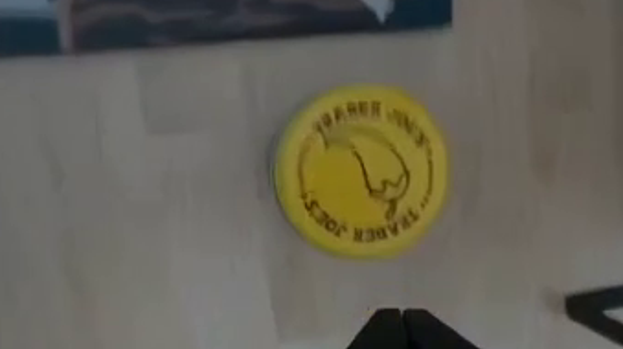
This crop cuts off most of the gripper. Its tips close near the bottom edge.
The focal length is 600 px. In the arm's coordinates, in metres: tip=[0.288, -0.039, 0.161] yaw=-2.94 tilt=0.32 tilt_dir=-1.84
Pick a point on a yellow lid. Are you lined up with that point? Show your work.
Yellow lid: pixel (362, 146)
Going straight down, the gripper lands at: (316, 246)
Error right in the image ≈ 0.020 m
Error up in the image ≈ 0.044 m
Image right, in the arm's axes = (cos(yaw), sin(yaw)) = (cos(-2.94), sin(-2.94)) = (-0.980, -0.200)
Image up, in the arm's axes = (-sin(yaw), cos(yaw)) = (0.200, -0.980)
Move = error right · image right + error up · image up = 0.020 · (-0.980, -0.200) + 0.044 · (0.200, -0.980) = (-0.011, -0.047) m
Target = tip + move = (0.288, -0.039) + (-0.011, -0.047) = (0.277, -0.086) m
Length of the move = √((-0.011)² + (-0.047)²) = 0.048 m
Lined up (within 0.02 m)? 0.048 ≥ 0.02, so no
